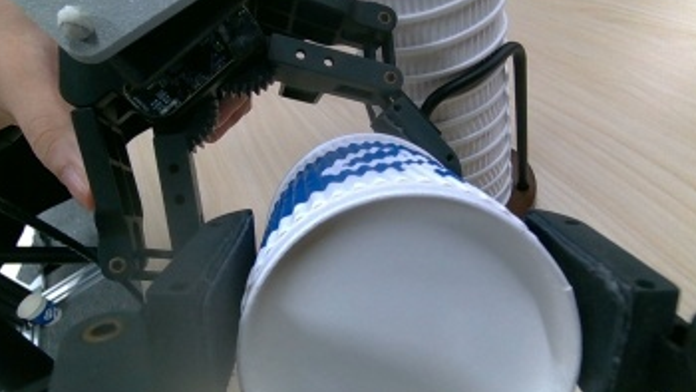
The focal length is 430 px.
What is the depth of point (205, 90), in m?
0.144
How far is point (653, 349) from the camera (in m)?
0.073
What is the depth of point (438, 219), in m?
0.075
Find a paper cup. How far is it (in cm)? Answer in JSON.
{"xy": [410, 335], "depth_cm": 7.7}
